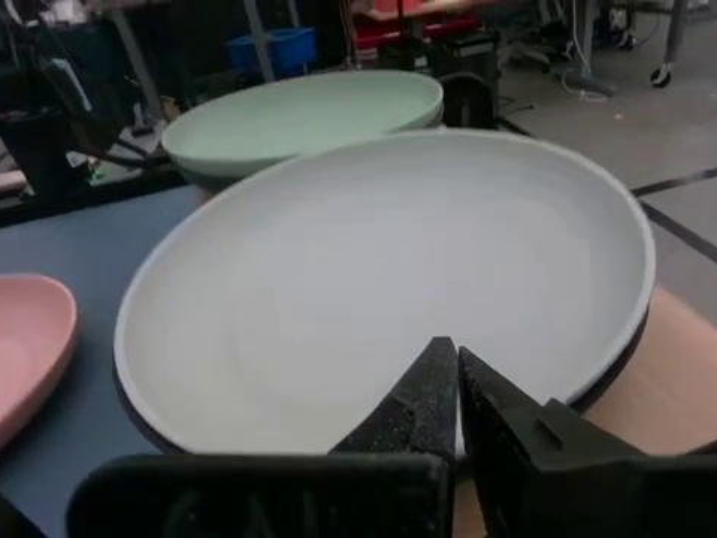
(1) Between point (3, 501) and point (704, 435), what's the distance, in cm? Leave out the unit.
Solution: 16.7
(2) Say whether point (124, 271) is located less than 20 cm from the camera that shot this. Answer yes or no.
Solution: No.
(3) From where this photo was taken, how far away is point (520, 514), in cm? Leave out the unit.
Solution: 6.2
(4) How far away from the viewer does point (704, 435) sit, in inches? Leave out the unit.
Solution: 5.2
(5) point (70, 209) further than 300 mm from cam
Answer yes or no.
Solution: Yes.
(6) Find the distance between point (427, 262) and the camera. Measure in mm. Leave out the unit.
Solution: 225
